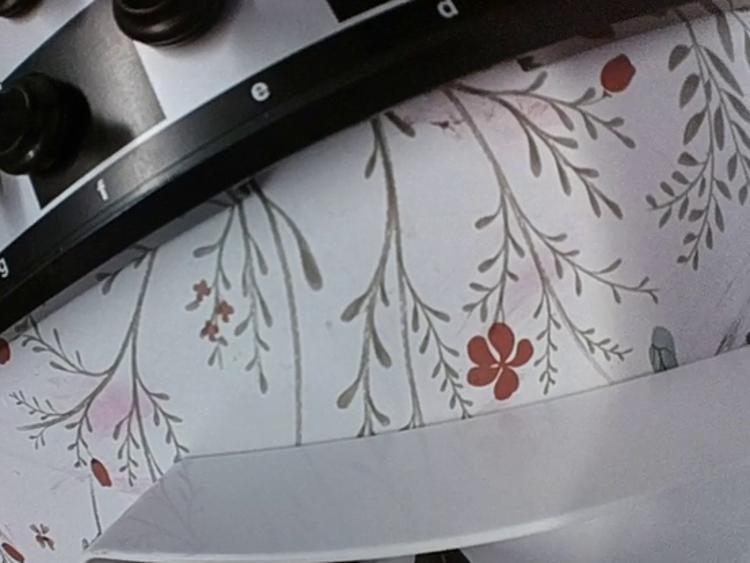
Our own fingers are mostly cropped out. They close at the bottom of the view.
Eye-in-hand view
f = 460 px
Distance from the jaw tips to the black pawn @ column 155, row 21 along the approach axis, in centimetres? That'd be 1.0 centimetres.
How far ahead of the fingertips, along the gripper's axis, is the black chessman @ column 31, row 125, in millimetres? Estimated 9 millimetres.
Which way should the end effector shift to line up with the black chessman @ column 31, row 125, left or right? My answer: left.
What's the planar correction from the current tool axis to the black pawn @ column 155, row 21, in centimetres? Aligning the claw with the black pawn @ column 155, row 21 in gripper coordinates takes 2.7 centimetres to the left and 10.4 centimetres up.
